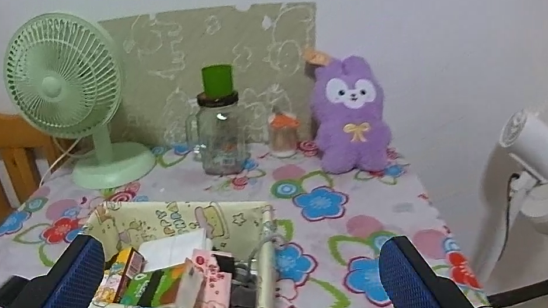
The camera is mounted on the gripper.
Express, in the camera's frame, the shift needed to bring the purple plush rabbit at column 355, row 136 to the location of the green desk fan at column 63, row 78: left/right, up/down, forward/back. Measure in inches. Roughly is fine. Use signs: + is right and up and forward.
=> [-18, 3, -4]
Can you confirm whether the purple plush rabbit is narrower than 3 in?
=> No
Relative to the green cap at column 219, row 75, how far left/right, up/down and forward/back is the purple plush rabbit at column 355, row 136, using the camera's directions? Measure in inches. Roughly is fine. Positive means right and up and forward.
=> [9, -4, 0]
